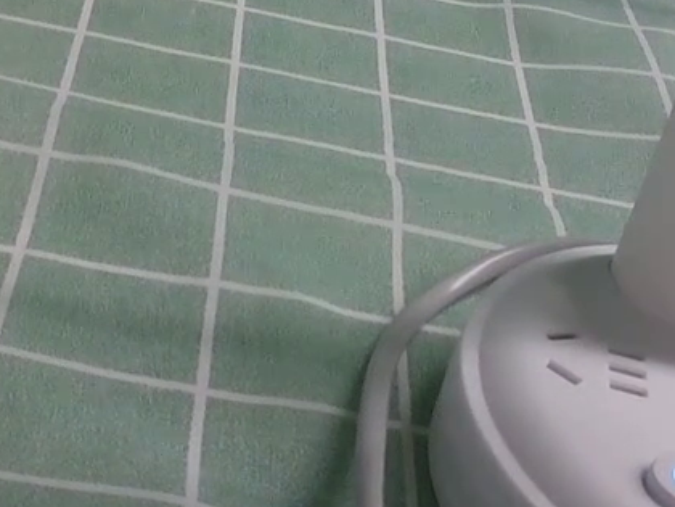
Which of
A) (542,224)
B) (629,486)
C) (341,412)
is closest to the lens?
(629,486)

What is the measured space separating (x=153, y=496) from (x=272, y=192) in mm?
127

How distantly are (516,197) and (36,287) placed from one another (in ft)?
0.498

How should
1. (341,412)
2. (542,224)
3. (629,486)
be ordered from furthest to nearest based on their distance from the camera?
(542,224)
(341,412)
(629,486)

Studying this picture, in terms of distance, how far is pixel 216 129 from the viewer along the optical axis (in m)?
0.427

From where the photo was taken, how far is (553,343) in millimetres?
321

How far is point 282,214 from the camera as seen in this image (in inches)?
15.61

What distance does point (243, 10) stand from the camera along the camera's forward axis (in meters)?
0.497

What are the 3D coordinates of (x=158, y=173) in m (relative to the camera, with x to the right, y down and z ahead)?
(-0.050, -0.022, 0.402)

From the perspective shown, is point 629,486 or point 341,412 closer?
point 629,486

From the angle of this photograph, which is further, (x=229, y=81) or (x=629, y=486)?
(x=229, y=81)

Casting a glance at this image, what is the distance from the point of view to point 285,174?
41.4 centimetres

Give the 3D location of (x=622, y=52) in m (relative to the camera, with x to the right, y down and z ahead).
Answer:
(0.103, -0.072, 0.529)

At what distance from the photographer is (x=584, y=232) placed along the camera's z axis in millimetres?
422

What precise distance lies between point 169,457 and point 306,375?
0.046 meters

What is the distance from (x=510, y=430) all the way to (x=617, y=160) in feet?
0.609

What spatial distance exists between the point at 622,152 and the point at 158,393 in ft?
0.665

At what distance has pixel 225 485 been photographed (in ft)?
1.006

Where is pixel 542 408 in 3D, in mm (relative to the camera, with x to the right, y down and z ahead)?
(43, 32, 302)

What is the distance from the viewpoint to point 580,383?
31.0 centimetres

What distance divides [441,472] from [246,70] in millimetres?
190

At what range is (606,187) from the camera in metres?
0.448
